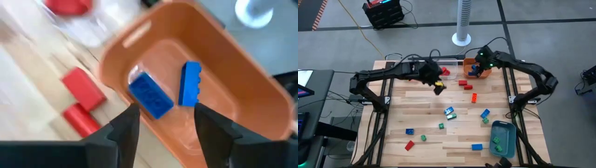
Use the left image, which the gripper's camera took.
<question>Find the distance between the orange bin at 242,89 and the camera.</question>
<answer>The depth is 21.6 cm.</answer>
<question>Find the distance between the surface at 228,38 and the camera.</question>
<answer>The depth is 18.2 cm.</answer>
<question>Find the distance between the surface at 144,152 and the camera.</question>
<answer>The depth is 23.0 cm.</answer>
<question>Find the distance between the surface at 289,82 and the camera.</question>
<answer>The depth is 22.8 cm.</answer>
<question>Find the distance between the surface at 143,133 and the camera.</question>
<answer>The depth is 23.4 cm.</answer>
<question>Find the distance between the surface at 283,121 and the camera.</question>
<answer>The depth is 17.4 cm.</answer>
